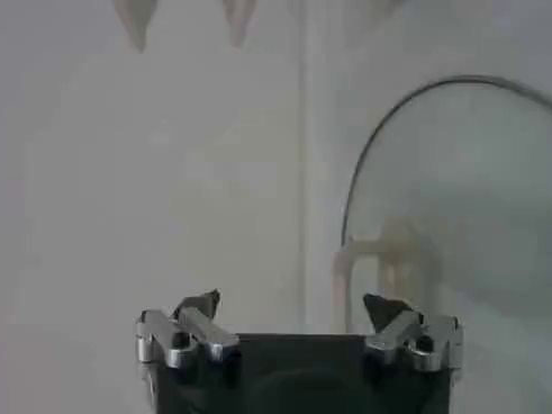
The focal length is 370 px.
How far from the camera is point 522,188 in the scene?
0.611ft

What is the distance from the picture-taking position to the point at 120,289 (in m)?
0.510

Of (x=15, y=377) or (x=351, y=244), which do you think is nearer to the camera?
(x=351, y=244)

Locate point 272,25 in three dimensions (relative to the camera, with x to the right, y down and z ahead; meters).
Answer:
(-0.005, -0.251, 0.512)

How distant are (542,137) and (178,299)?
47.2 cm

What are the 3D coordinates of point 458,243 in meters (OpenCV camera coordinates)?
(0.115, 0.023, 0.234)

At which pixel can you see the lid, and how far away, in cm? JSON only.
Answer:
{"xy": [503, 213], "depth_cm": 19.9}

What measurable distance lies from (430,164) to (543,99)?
3.51 inches

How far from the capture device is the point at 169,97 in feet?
1.621

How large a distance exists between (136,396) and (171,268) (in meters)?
0.194

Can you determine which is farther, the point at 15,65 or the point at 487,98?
the point at 15,65

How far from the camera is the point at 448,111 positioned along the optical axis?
0.235 meters

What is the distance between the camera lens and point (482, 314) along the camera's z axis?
0.219m

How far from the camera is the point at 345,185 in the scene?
398 millimetres

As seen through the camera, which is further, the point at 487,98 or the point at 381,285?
the point at 381,285

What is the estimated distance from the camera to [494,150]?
0.661 ft

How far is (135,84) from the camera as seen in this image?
1.585 feet
